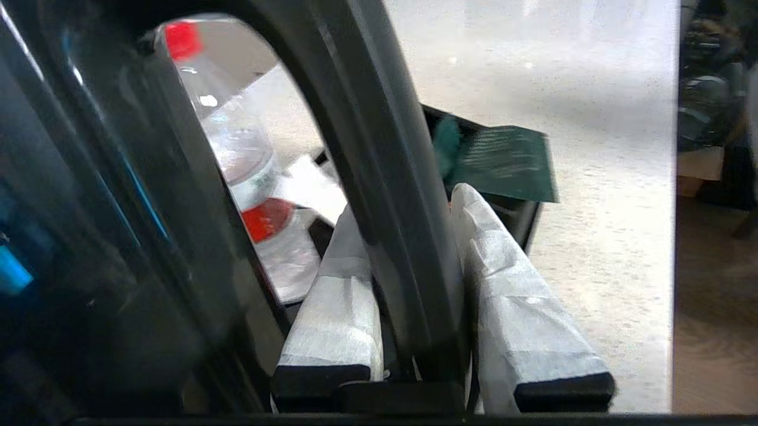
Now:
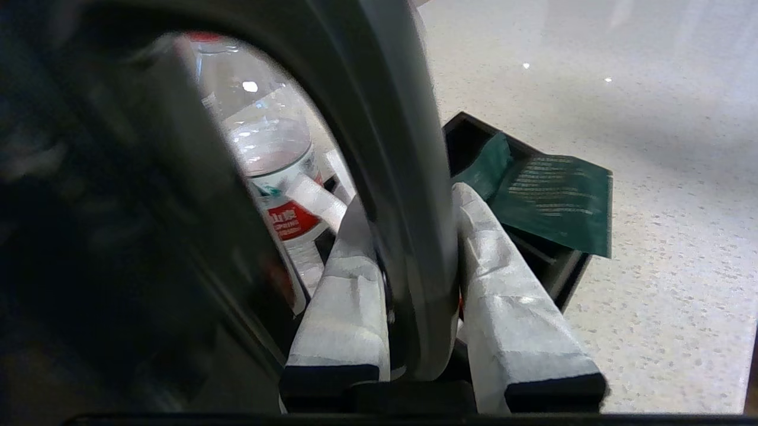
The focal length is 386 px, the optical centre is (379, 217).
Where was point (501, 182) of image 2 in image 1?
[457, 156]
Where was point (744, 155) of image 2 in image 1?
[646, 111]
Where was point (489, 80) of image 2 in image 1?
[428, 73]
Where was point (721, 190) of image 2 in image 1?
[634, 141]
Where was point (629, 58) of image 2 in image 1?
[545, 41]
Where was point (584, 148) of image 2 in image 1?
[521, 121]
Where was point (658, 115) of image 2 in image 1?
[576, 86]
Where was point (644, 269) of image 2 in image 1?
[584, 213]
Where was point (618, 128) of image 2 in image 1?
[545, 101]
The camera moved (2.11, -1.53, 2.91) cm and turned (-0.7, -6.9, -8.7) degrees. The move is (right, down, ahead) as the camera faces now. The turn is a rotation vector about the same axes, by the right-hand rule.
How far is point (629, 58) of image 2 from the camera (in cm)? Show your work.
In image 1: (545, 41)
Lens distortion: small
With the camera's turn undone = (545, 41) rotated by (0.7, 6.9, 8.7) degrees = (632, 56)
Disparity in x = 632 - 629 = 3 px, too small to triangulate
Depth: about 49.3 cm
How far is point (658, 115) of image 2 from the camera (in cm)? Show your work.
In image 1: (576, 86)
Lens distortion: small
With the camera's turn undone = (576, 86) rotated by (0.7, 6.9, 8.7) degrees = (660, 108)
Disparity in y = 108 - 115 = -7 px, too small to triangulate
Depth: about 40.4 cm
